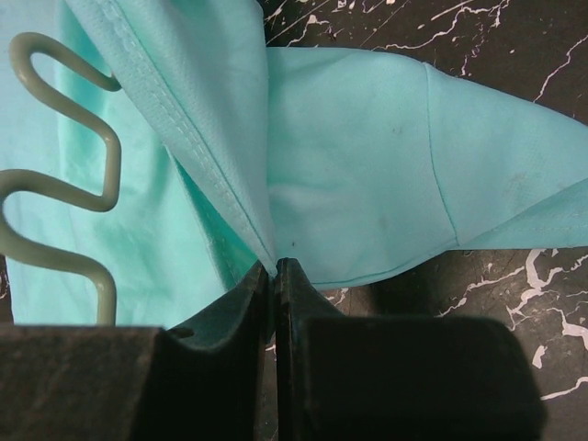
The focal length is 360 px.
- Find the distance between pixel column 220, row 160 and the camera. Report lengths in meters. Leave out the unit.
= 0.137
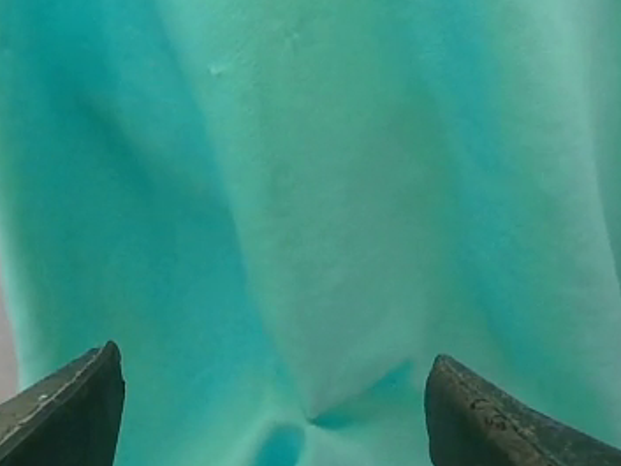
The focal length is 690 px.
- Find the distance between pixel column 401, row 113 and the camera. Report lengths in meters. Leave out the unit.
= 0.182
